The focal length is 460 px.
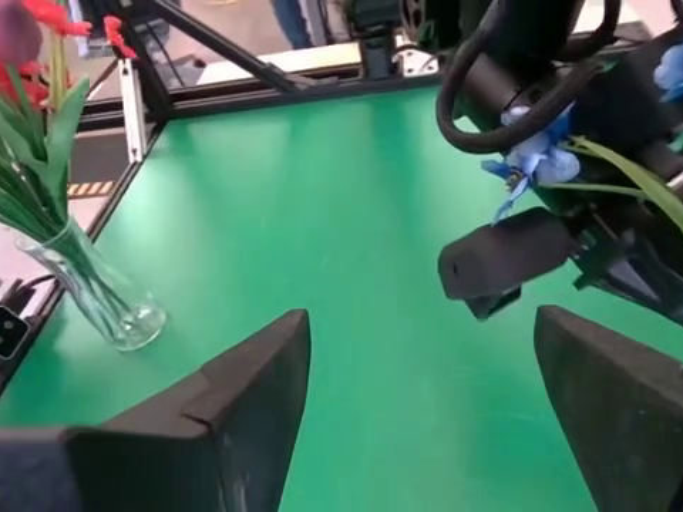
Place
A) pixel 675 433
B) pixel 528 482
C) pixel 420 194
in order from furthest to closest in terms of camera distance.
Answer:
pixel 420 194, pixel 528 482, pixel 675 433

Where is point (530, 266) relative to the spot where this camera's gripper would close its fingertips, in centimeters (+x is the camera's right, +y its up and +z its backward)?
(6.8, 1.3, -9.7)

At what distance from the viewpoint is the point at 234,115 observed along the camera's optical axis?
761 millimetres

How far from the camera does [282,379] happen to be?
85 millimetres

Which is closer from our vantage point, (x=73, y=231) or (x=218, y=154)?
(x=73, y=231)

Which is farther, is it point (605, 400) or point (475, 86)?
point (475, 86)

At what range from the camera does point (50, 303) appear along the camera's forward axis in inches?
21.43

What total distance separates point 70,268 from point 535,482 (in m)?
0.40

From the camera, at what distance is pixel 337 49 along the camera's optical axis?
83.8cm

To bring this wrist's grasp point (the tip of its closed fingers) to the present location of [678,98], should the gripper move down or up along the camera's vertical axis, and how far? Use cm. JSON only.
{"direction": "up", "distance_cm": 7.7}

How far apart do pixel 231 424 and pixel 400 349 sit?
0.35 m

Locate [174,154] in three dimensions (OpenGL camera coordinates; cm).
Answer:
(-25.2, 15.4, -72.0)

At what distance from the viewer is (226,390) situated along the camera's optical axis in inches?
2.72

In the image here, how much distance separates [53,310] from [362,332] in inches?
14.16

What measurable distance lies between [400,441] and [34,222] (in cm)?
31.8

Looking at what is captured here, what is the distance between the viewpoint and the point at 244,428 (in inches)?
2.70

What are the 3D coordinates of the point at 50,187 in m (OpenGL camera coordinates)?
(-0.211, 0.050, -0.350)

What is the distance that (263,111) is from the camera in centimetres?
74.8

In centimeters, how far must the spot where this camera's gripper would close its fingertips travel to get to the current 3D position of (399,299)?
33.9

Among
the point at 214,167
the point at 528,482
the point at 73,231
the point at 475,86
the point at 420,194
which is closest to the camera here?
the point at 475,86

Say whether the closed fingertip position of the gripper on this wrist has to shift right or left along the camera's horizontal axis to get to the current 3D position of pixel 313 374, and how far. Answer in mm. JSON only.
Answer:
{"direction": "left", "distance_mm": 42}

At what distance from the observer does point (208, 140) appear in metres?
0.72

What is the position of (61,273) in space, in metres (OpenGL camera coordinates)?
(-0.236, -0.015, -0.407)

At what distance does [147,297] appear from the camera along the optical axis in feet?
1.58

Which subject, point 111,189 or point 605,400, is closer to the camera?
point 605,400

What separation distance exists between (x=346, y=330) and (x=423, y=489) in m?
0.15

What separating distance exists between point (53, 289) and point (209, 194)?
0.21 metres
